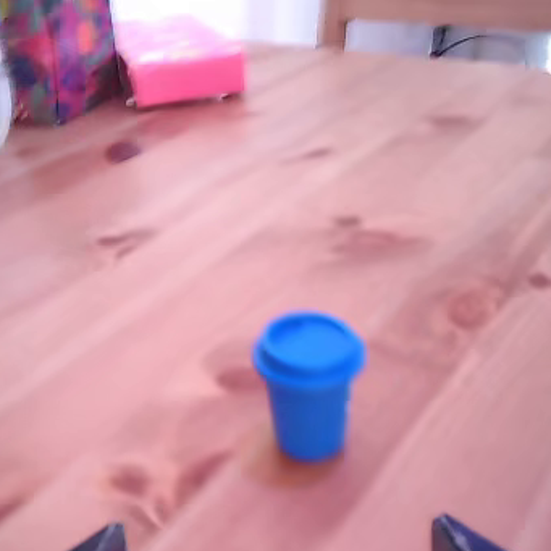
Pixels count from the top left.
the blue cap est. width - 1.4 in
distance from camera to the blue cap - 9.2 in
